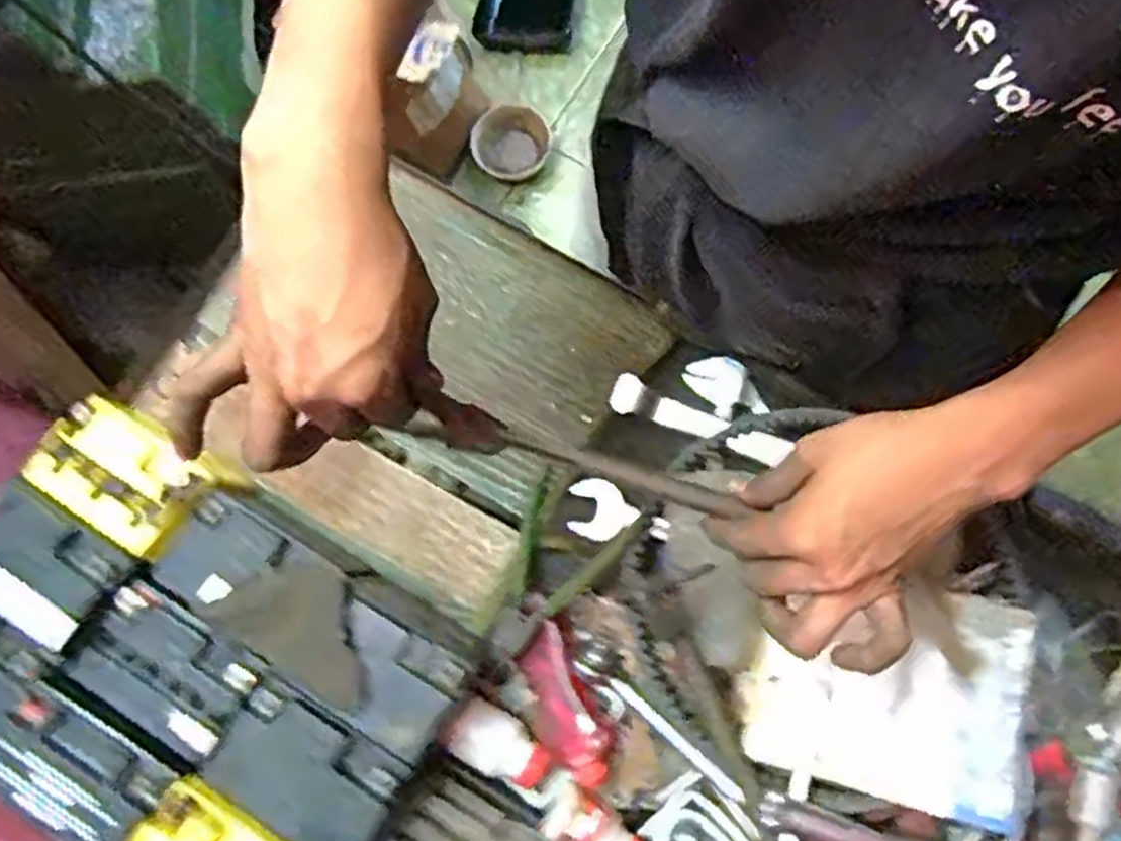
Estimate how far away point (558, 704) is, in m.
0.560
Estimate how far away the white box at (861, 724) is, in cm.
50.5
